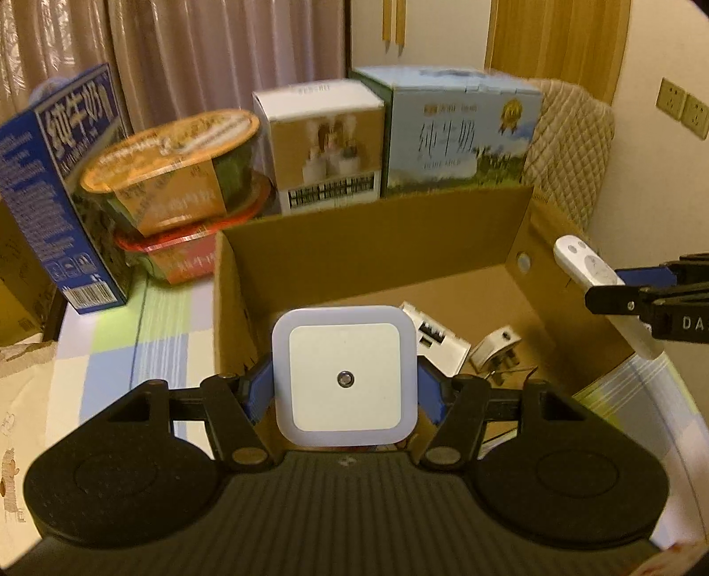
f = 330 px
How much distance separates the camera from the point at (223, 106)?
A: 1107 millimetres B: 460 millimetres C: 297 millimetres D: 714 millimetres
A
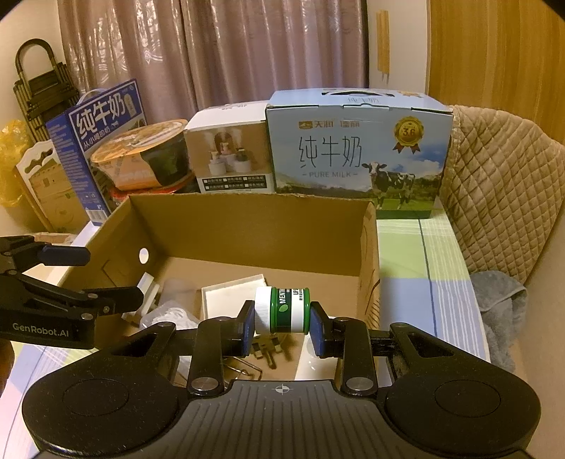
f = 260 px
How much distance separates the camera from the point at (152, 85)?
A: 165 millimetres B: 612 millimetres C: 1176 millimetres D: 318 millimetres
C
